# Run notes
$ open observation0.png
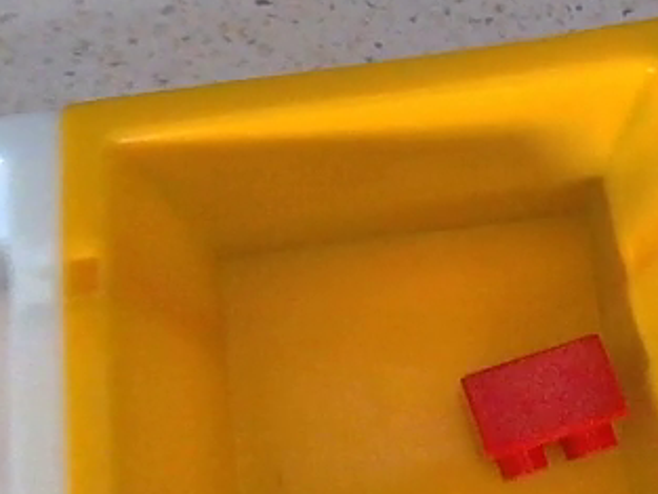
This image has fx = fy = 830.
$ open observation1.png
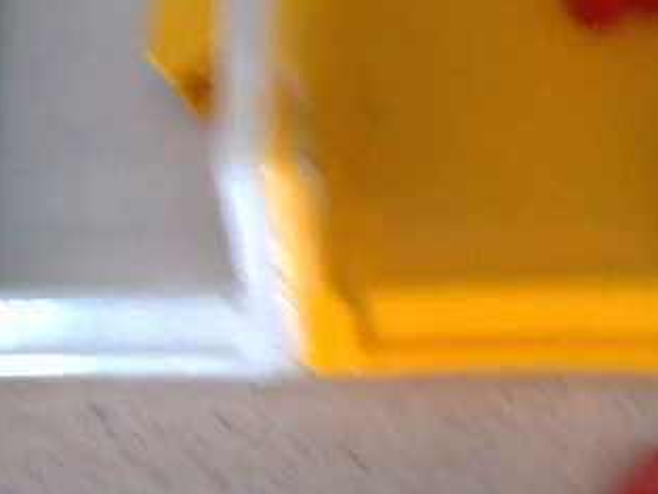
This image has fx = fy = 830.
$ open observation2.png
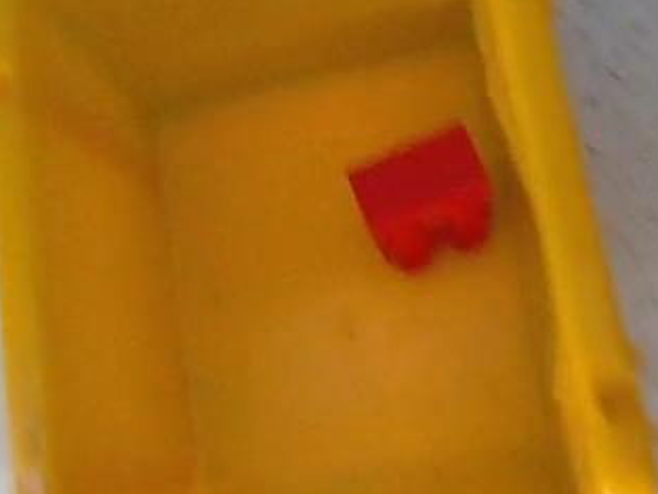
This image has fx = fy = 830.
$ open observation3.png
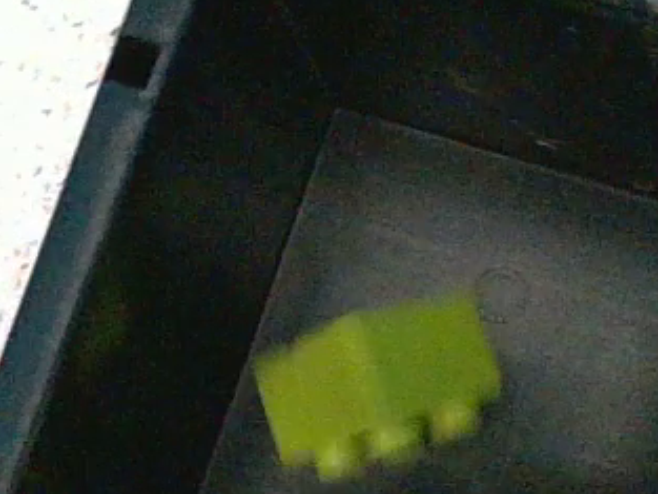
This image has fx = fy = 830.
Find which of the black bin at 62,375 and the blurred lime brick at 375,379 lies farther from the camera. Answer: the blurred lime brick
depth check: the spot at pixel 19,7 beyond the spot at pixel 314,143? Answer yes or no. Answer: yes
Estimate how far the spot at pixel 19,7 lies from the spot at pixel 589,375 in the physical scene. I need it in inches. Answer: around 6.6 inches
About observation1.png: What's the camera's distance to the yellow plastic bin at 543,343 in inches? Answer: around 8.0 inches
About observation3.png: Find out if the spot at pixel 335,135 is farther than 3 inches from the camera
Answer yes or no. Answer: yes
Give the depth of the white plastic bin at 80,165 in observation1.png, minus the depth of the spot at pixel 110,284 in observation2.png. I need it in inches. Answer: 2.6 inches
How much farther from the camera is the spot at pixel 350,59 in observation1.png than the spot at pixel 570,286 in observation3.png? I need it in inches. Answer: 2.5 inches
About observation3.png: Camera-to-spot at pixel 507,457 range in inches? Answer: around 6.7 inches
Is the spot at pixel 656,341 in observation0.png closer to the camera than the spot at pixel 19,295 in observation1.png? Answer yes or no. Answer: yes
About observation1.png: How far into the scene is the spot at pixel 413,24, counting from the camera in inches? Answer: around 10.3 inches
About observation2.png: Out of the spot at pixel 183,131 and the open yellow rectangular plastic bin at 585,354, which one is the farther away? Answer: the spot at pixel 183,131
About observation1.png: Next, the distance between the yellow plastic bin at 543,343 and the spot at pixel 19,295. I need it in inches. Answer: around 5.4 inches
